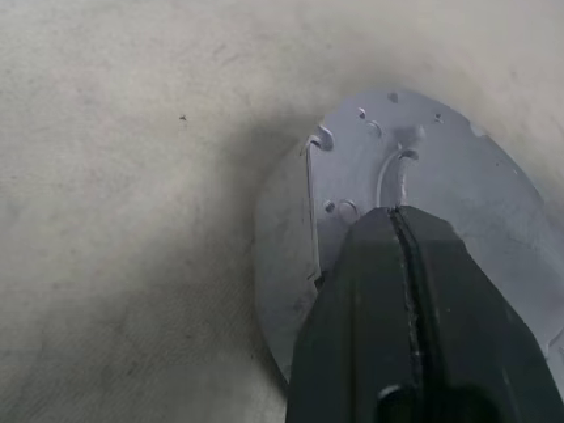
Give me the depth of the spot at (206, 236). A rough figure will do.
Roughly 11 cm.
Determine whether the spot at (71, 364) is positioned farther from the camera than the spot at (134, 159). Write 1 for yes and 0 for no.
0
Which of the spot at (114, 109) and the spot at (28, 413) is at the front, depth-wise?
The spot at (28, 413) is closer.
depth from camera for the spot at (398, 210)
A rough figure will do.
About 9 cm.
